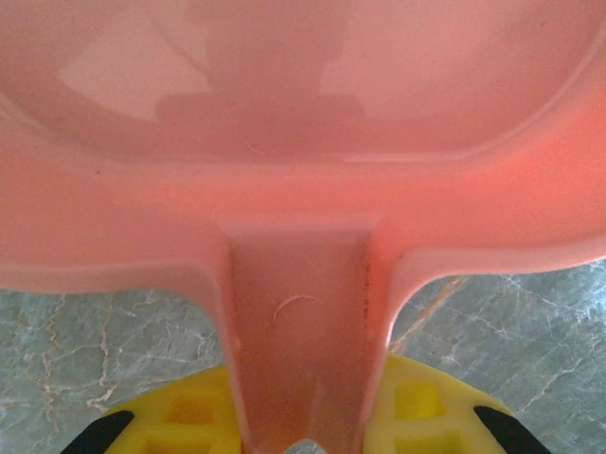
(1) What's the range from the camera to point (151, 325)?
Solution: 116 mm
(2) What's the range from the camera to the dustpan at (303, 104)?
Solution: 78 mm
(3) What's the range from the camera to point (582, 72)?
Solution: 70 mm
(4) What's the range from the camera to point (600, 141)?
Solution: 64 mm
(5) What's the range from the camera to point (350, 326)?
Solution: 65 mm
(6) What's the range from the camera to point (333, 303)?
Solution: 63 mm
